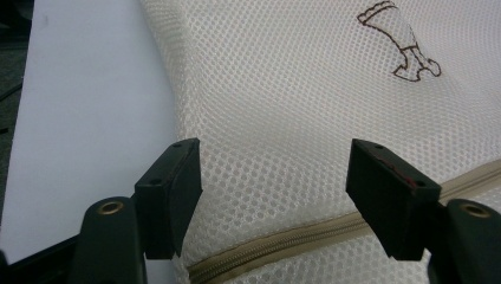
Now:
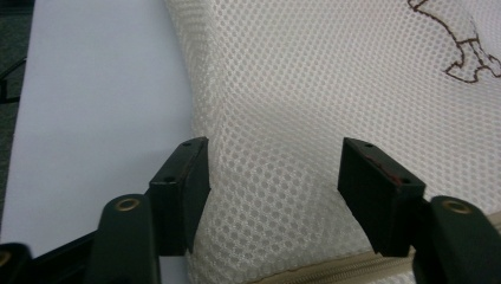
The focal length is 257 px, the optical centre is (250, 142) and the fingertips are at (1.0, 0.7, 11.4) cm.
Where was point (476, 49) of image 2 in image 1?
[417, 54]
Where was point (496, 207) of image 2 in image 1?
[446, 176]
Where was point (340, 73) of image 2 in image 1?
[303, 77]
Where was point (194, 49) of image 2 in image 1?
[173, 56]
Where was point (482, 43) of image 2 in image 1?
[421, 49]
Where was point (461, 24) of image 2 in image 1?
[402, 34]
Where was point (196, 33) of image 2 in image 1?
[175, 43]
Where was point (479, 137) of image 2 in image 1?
[422, 124]
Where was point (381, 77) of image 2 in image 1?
[338, 79]
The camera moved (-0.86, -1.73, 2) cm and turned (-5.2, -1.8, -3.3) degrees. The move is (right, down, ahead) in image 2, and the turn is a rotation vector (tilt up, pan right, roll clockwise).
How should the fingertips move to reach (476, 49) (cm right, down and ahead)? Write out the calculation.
Same point in image 1: (417, 54)
Lens distortion: small
Without the rotation = (417, 54) rotated by (5.2, 1.8, 3.3) degrees = (441, 35)
Disparity in x = 441 - 476 = -35 px
Pixels from centre = 441 - 250 = 191 px
Depth = (focal length * move right - pixels from centre * move ahead) / disparity = (257 * (-0.86) - 191 * 2) / (-35) = (-221.02 - 382) / (-35) = -603.02 / (-35) = 17.2 cm
Right of the camera ~ 15.3 cm
Down from the camera ~ -6.3 cm
From the fingertips = (right, down, depth) - fingertips = (15.3, -6.3, 17.2) - (1.0, 0.7, 11.4) = (14.3, -7.0, 5.8) cm
Would the fingertips close on that exact spot? no
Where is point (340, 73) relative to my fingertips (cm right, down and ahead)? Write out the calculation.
Same point in image 1: (303, 77)
Lens distortion: small
Without the rotation = (303, 77) rotated by (5.2, 1.8, 3.3) degrees = (318, 55)
Disparity in x = 318 - 340 = -22 px
Pixels from centre = 318 - 250 = 68 px
Depth = (focal length * move right - pixels from centre * move ahead) / disparity = (257 * (-0.86) - 68 * 2) / (-22) = (-221.02 - 136) / (-22) = -357.02 / (-22) = 16.2 cm
Right of the camera = (x - centre x) * depth / focal length = (340 - 250) * 16.2 / 257 = 5.7 cm
Down from the camera = (y - centre y) * depth / focal length = (73 - 142) * 16.2 / 257 = -4.3 cm
From the fingertips = (right, down, depth) - fingertips = (5.7, -4.3, 16.2) - (1.0, 0.7, 11.4) = (4.7, -5.0, 4.8) cm
Would the fingertips close on that exact spot? no
